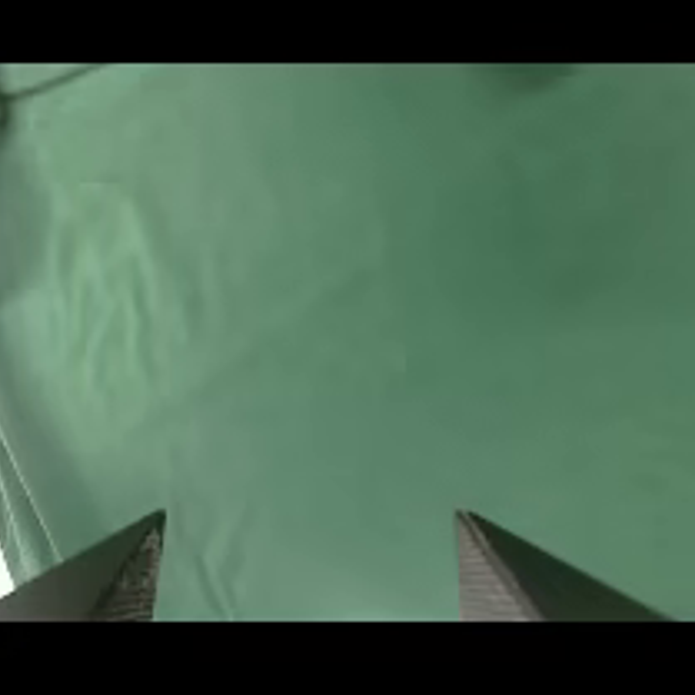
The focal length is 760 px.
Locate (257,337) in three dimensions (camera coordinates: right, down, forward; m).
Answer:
(-0.041, -0.005, 0.344)

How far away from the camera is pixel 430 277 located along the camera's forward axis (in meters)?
0.273

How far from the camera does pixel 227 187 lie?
13.25 inches

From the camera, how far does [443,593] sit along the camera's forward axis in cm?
29.8

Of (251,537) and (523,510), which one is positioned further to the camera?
(251,537)

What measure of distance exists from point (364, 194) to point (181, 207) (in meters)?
0.115

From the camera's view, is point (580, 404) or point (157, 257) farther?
point (157, 257)

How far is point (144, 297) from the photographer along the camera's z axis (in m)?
0.400

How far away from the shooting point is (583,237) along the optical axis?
233 millimetres

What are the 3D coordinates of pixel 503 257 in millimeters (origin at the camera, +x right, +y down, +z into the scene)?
(50, -29, 252)

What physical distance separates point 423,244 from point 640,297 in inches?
3.05

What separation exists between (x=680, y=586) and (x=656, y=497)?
0.093 ft

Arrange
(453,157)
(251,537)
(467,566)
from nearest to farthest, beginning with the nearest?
(467,566), (453,157), (251,537)

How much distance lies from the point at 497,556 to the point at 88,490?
1.274ft

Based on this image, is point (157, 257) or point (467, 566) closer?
point (467, 566)

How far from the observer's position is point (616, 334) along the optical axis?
23.1cm

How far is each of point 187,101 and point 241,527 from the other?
0.207 m

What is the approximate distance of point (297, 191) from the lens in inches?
12.11

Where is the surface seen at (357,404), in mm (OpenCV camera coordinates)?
(4, 23, 310)

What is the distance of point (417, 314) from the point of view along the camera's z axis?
0.281 m

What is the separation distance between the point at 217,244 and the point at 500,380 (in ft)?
0.504

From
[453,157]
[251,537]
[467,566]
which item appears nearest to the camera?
[467,566]

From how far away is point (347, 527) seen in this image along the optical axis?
330 millimetres
